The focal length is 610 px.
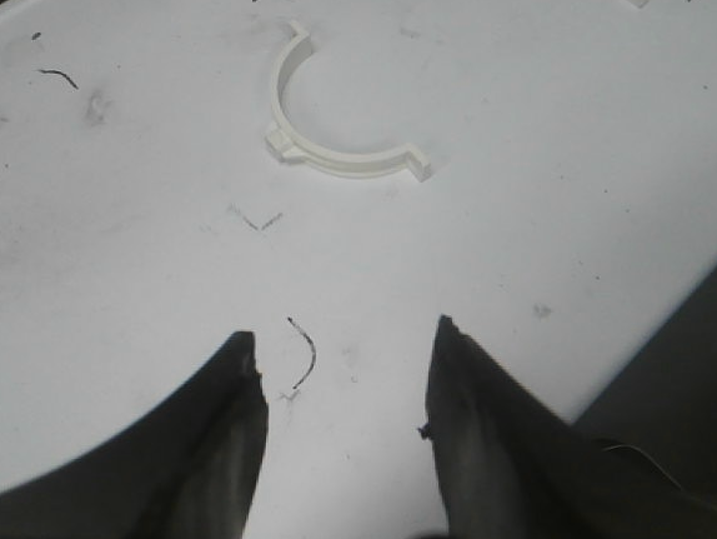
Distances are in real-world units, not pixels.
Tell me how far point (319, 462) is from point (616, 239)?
0.221 meters

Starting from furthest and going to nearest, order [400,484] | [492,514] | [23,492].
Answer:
[400,484], [492,514], [23,492]

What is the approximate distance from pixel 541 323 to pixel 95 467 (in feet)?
1.039

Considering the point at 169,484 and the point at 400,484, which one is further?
the point at 400,484

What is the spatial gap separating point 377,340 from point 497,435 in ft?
0.884

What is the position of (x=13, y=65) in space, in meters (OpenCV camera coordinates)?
(-0.247, -0.145, 0.431)

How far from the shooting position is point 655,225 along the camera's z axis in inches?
15.10

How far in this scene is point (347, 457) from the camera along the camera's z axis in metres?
0.331

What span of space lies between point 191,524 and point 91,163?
0.374 metres

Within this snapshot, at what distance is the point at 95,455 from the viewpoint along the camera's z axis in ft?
0.251

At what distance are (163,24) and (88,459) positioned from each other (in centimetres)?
43.8

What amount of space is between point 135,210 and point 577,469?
360 mm

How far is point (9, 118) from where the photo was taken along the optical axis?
0.414m

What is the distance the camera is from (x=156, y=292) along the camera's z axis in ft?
1.204

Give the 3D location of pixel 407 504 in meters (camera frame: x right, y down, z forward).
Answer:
(0.025, 0.120, 0.323)

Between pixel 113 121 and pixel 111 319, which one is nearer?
pixel 111 319

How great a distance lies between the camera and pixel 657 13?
0.450 metres

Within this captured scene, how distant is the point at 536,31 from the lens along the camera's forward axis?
0.444 metres

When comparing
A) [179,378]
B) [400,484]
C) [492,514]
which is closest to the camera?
[492,514]

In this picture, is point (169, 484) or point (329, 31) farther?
point (329, 31)

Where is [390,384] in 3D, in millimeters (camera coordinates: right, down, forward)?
(18, 64, 346)

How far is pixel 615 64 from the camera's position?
432 millimetres

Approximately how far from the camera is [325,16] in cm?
44.9
